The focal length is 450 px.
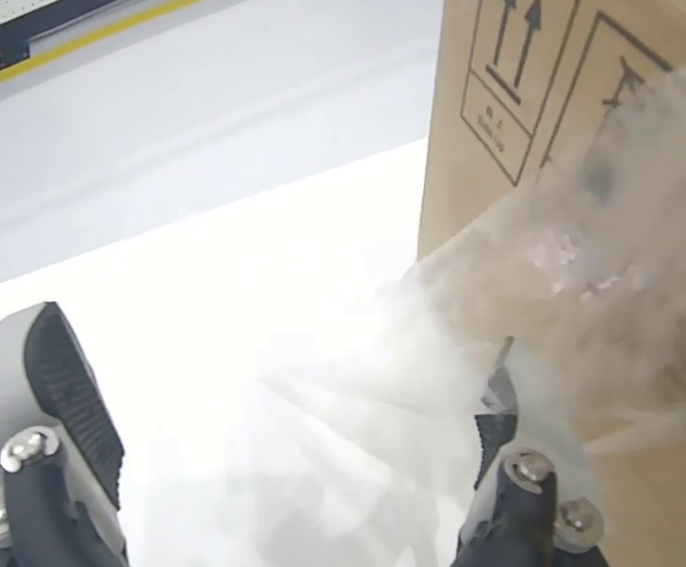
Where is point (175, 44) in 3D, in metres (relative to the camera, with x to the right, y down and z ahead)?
(-0.591, -0.853, 1.575)

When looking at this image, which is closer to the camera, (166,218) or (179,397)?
(179,397)

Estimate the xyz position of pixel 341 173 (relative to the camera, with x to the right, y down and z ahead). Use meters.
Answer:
(-0.001, -0.069, 0.288)

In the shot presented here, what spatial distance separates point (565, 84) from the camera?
0.330 ft

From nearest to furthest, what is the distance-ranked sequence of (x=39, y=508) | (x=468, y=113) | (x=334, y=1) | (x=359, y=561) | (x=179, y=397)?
(x=39, y=508) → (x=468, y=113) → (x=359, y=561) → (x=179, y=397) → (x=334, y=1)

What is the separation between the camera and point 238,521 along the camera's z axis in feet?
0.586

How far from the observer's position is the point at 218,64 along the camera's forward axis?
1476mm

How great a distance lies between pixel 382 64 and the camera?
1.389 metres

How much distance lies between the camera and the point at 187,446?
0.197 meters

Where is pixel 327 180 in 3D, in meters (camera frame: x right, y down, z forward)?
(-0.010, -0.064, 0.286)

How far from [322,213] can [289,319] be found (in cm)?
7.3

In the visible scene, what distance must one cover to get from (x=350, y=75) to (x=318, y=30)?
0.942 ft

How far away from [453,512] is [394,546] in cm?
2.7

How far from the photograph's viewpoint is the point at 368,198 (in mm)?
274

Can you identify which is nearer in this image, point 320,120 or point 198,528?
point 198,528

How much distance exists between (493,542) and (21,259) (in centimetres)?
132.6

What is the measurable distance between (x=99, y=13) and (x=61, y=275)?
2.026 meters

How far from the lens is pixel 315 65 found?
141.7 cm

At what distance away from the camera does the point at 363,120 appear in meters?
1.253

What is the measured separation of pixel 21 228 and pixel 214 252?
1.197 meters

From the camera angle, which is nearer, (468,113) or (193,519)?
(468,113)

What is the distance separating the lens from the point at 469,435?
0.638 feet

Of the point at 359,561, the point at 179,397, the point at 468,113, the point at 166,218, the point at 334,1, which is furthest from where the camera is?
the point at 334,1
